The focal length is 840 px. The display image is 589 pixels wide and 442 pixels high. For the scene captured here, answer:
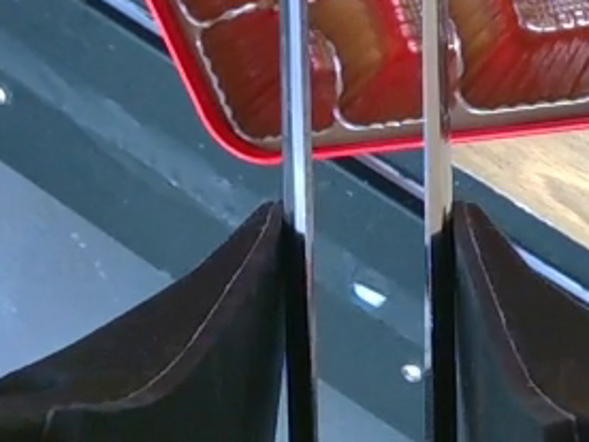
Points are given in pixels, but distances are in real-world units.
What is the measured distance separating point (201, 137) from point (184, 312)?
11.21 inches

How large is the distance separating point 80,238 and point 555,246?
0.26 m

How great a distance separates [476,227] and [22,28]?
1.074 ft

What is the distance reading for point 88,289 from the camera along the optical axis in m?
0.49

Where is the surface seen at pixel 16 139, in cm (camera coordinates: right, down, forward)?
(-14.2, -4.3, 44.9)

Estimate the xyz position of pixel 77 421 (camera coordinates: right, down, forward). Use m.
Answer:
(-0.014, 0.013, 0.058)

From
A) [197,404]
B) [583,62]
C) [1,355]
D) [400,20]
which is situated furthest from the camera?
[1,355]

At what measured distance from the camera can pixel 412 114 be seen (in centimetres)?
24.9

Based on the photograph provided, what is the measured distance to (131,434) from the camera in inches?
2.68

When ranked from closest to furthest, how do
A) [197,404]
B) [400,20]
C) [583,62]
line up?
1. [197,404]
2. [583,62]
3. [400,20]

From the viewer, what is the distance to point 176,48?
10.67 inches

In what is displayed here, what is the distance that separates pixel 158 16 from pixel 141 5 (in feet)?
0.33

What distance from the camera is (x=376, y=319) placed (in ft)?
1.26

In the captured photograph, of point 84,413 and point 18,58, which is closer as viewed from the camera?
point 84,413

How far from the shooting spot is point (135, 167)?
0.41 meters

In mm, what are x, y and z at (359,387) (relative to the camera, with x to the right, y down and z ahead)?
(32, 79, 413)

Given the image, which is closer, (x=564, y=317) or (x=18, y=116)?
(x=564, y=317)

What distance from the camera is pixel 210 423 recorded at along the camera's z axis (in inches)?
3.62

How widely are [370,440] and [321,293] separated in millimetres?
90

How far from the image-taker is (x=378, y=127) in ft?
0.83

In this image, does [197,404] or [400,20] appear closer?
[197,404]

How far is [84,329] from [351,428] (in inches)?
6.92

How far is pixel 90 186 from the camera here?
1.436 feet
